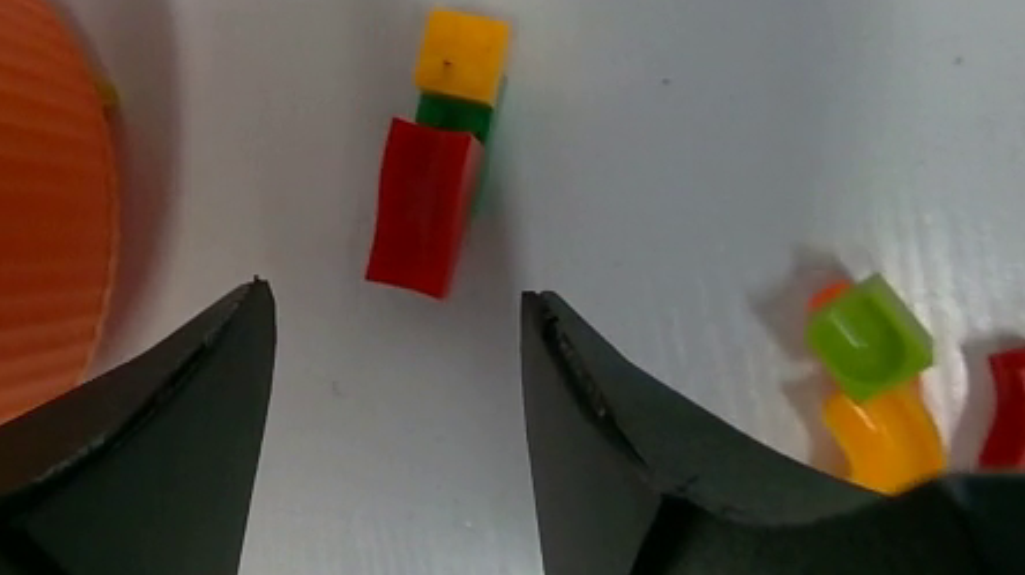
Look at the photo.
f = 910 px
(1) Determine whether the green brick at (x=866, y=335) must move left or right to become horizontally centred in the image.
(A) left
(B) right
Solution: (A)
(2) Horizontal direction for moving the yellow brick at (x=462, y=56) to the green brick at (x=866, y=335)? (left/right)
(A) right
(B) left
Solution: (A)
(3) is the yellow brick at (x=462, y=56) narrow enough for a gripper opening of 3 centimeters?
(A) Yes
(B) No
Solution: (A)
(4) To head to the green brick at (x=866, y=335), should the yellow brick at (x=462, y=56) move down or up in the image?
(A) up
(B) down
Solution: (B)
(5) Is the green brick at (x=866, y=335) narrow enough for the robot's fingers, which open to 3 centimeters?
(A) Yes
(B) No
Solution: (A)
